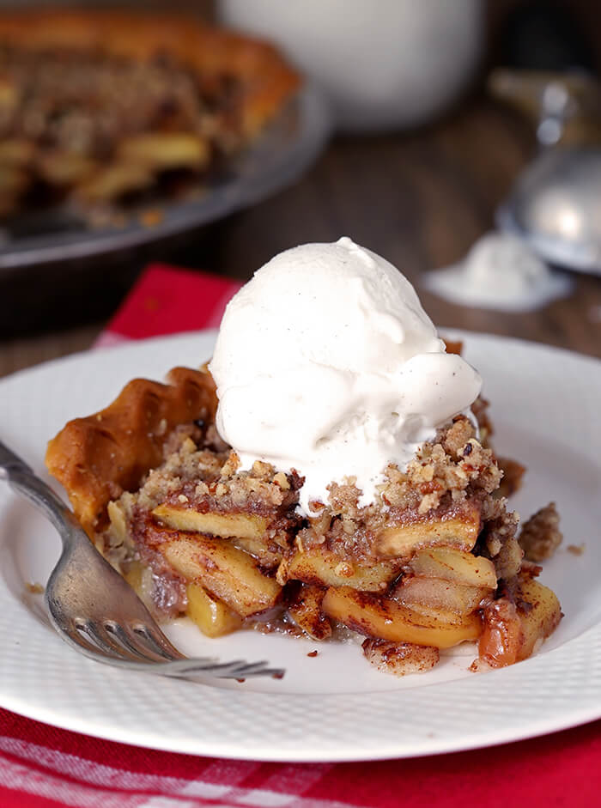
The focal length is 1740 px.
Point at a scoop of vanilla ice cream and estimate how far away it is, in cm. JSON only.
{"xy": [333, 369], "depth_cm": 40.2}
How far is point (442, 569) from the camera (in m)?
0.391
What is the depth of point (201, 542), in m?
0.407
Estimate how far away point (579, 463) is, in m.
0.481
